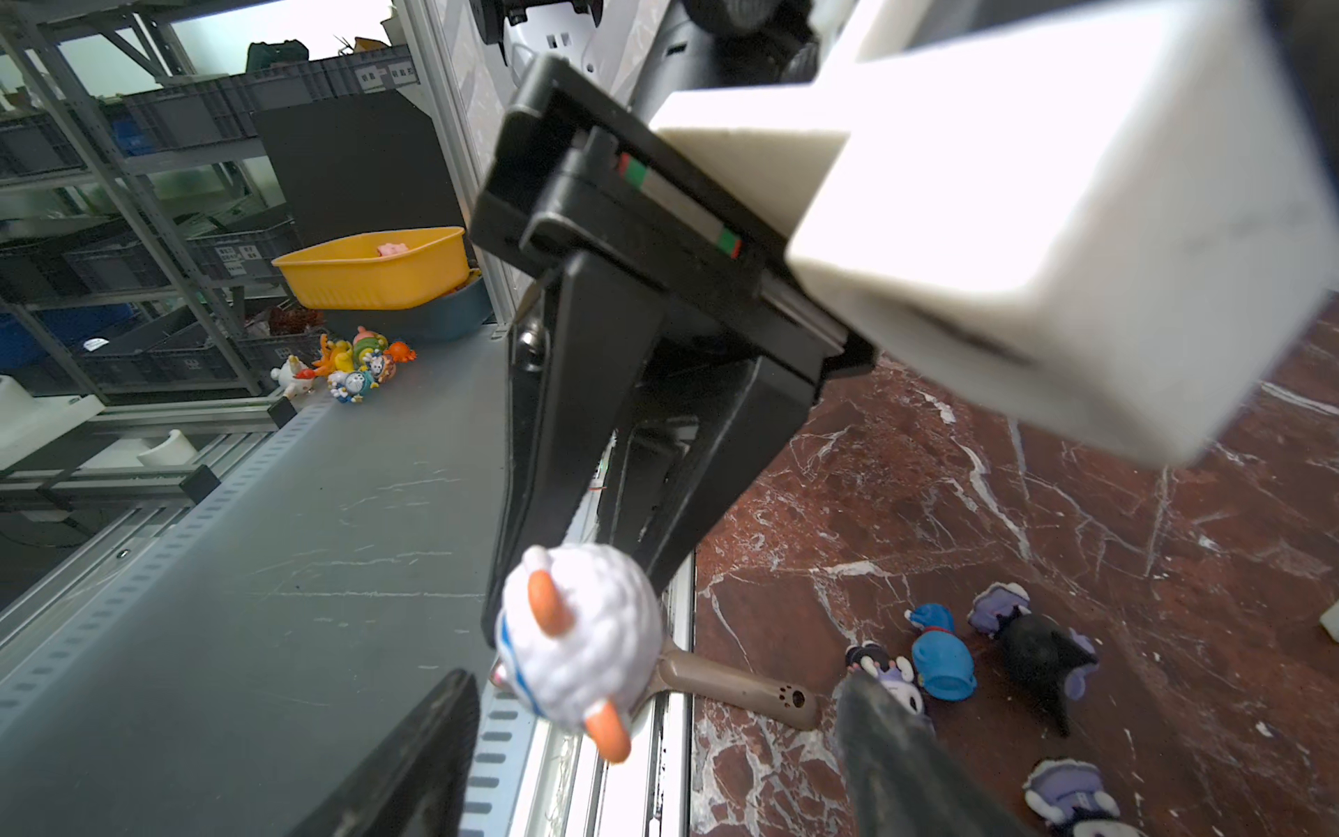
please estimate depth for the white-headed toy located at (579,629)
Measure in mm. It's 75mm away.
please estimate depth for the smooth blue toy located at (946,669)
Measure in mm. It's 254mm away.
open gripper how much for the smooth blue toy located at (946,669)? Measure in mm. Just about 29mm.
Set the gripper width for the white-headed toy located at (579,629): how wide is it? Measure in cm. Maybe 3cm.
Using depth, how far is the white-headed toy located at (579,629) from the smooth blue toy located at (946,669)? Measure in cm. Around 27cm, point to point.
